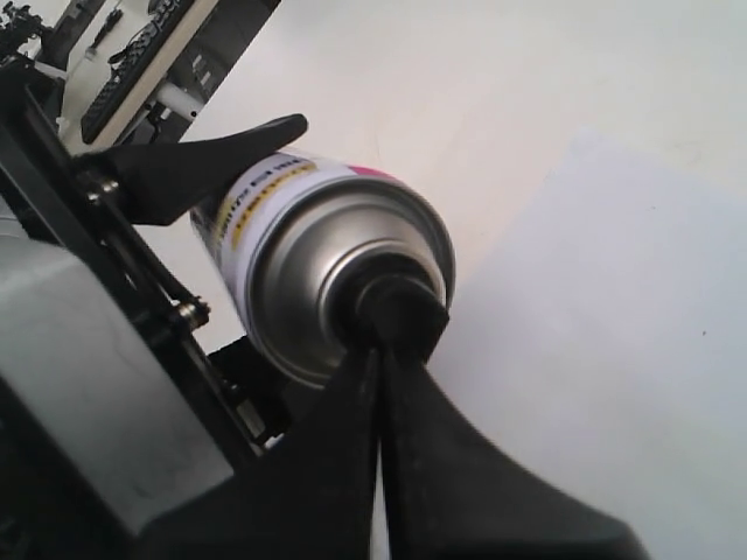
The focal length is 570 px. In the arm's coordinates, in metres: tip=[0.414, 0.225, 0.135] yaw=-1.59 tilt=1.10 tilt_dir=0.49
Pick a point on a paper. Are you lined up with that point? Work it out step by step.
Paper: pixel (592, 349)
Spot straight below the gripper: (660, 508)
Error right in the image: about -0.014 m
Error up in the image: about 0.070 m
Image right, in the arm's axes = (cos(yaw), sin(yaw)) = (cos(-1.59), sin(-1.59)) = (-0.019, -1.000)
Image up, in the arm's axes = (-sin(yaw), cos(yaw)) = (1.000, -0.019)
Move = error right * image right + error up * image up = -0.014 * (-0.019, -1.000) + 0.070 * (1.000, -0.019) = (0.070, 0.013) m
Target = tip + move = (0.414, 0.225) + (0.070, 0.013) = (0.484, 0.238) m
Distance to move = sqrt(0.070^2 + 0.013^2) = 0.071 m
Lined up (within 0.02 m)? 0.071 >= 0.02, so no
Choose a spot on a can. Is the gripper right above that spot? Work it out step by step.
Can: pixel (301, 221)
Spot straight below the gripper: (660, 508)
Error right in the image: about -0.017 m
Error up in the image: about 0.052 m
Image right, in the arm's axes = (cos(yaw), sin(yaw)) = (cos(-1.59), sin(-1.59)) = (-0.019, -1.000)
Image up, in the arm's axes = (-sin(yaw), cos(yaw)) = (1.000, -0.019)
Move = error right * image right + error up * image up = -0.017 * (-0.019, -1.000) + 0.052 * (1.000, -0.019) = (0.052, 0.016) m
Target = tip + move = (0.414, 0.225) + (0.052, 0.016) = (0.466, 0.241) m
Distance to move = sqrt(0.052^2 + 0.016^2) = 0.054 m
Lined up (within 0.02 m)? 0.054 >= 0.02, so no
